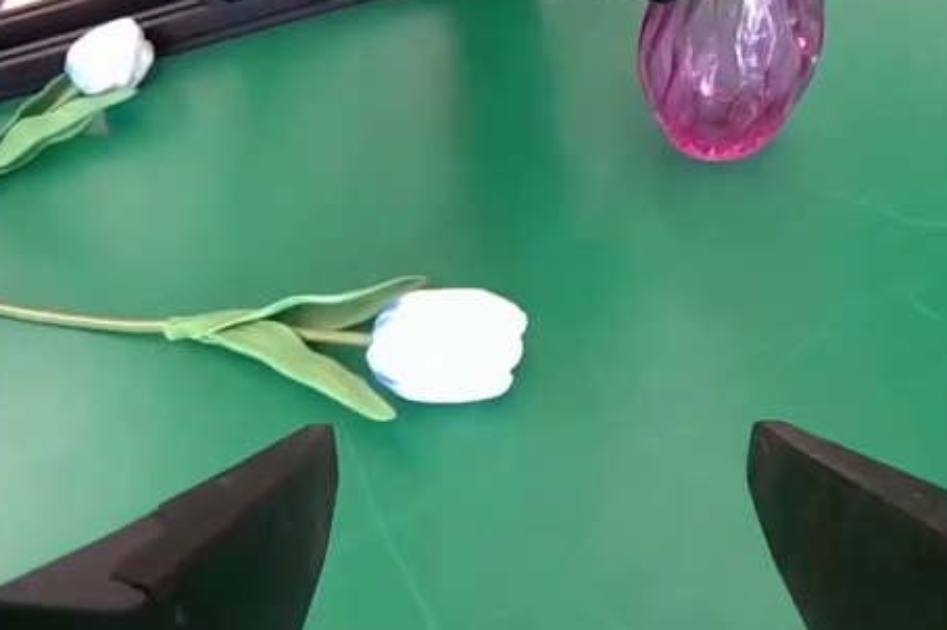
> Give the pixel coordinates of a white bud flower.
(445, 347)
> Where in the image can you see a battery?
I can't spot any battery.
